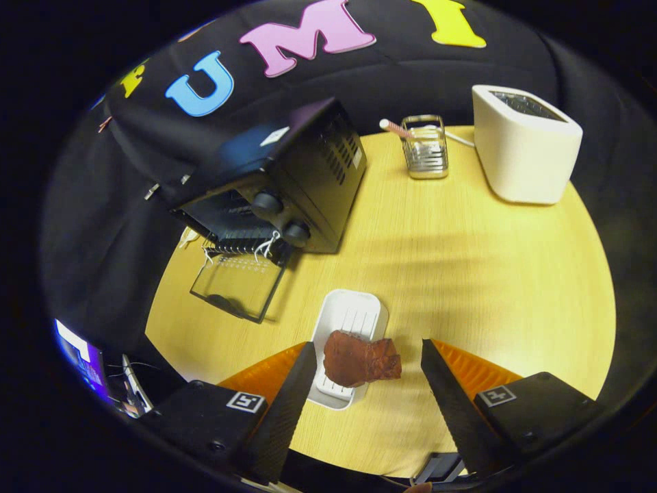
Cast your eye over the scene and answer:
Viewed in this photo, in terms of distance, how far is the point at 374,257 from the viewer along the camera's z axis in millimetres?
309

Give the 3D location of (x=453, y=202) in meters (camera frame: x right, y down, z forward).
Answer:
(0.190, -0.082, 0.303)

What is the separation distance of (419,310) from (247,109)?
33.40 inches

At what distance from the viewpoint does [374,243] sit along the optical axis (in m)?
0.33

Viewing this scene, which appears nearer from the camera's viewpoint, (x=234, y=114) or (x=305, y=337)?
(x=305, y=337)

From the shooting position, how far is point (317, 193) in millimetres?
292

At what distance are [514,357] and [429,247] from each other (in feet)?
0.66

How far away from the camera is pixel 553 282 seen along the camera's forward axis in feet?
0.54

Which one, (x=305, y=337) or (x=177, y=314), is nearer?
(x=305, y=337)

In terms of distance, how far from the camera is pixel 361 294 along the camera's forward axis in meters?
0.26

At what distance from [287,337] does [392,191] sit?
0.33 meters

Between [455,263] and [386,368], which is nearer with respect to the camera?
[386,368]

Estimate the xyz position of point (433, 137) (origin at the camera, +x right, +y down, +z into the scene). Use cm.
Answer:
(15.9, -20.6, 29.1)

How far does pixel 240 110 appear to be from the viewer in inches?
24.27

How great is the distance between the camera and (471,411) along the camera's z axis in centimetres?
4.9

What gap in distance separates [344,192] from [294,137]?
0.14m

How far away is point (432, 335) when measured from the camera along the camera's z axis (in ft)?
0.71

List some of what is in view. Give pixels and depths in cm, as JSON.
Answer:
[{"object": "oven", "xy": [274, 185], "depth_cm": 23.3}, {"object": "slotted white tray", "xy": [349, 320], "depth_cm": 26.3}, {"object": "food", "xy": [361, 359], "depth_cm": 18.7}, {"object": "table", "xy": [467, 274], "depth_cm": 23.6}]
